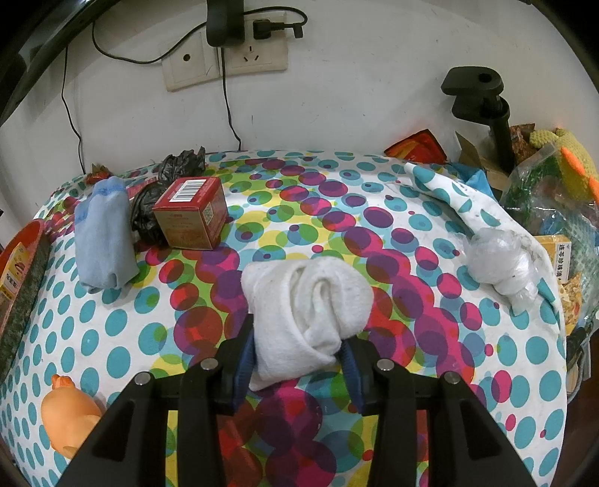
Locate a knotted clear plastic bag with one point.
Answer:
(499, 263)

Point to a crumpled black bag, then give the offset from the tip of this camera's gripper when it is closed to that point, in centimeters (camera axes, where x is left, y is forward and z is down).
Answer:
(165, 187), offset (11.7, 4.1, -9.5)

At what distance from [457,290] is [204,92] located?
1.181 ft

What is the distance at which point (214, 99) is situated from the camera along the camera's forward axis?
0.242 meters

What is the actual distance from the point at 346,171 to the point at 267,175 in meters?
0.093

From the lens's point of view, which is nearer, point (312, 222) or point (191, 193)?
point (191, 193)

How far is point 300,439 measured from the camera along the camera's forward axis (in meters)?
0.086

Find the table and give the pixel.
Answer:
[373,232]

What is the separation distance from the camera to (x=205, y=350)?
0.120m

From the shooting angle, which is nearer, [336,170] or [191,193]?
[191,193]

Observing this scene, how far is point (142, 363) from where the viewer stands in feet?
0.362

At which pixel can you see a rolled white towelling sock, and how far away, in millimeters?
(306, 303), 89 millimeters

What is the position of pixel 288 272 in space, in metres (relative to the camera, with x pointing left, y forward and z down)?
(0.004, 0.094, 0.008)

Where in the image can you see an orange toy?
(70, 419)

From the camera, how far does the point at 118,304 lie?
14.0 cm

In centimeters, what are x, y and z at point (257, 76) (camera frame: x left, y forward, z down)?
(5.1, 22.0, -22.3)

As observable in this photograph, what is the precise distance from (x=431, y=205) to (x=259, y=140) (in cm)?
23.9

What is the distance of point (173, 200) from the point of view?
14.9 cm

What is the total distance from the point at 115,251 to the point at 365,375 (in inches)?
6.82

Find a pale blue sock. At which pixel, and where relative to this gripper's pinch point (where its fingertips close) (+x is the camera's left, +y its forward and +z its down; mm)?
(102,240), offset (147, -6, -46)

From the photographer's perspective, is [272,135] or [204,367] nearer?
[204,367]

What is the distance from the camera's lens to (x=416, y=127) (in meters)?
0.250

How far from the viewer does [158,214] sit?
149 mm
